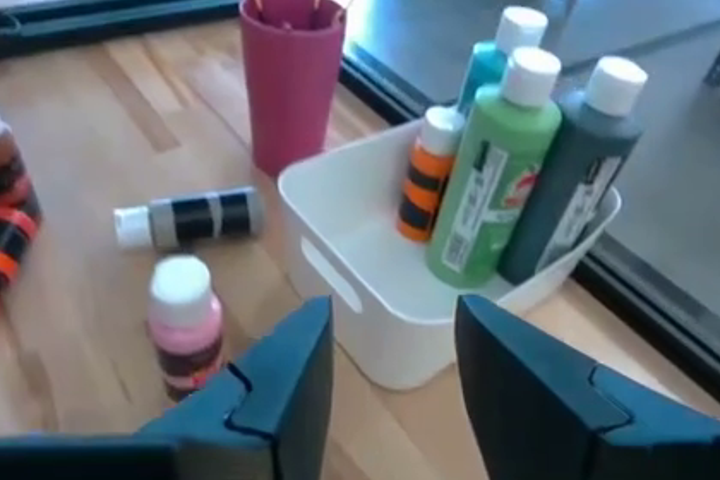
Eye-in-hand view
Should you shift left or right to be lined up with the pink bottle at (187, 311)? Left
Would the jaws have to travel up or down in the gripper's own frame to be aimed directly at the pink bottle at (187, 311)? Down
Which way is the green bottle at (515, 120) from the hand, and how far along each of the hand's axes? Right 7.7 centimeters, up 0.4 centimeters, forward 20.9 centimeters
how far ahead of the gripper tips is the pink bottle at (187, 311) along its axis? Around 12.2 centimeters
